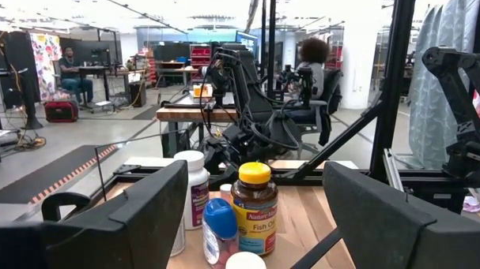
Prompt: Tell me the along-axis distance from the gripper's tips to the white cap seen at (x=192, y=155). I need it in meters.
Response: 0.309 meters

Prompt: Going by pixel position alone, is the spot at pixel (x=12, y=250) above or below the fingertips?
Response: below

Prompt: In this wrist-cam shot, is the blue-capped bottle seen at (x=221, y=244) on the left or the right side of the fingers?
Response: left

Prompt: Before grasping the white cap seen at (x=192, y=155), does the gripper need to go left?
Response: yes

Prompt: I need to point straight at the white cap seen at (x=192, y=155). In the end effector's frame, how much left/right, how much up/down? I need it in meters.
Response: left: 0.090 meters, down: 0.142 meters

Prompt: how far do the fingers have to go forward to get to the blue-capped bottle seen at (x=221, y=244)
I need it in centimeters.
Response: 18.3 centimeters

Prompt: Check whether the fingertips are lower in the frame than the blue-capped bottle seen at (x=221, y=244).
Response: no

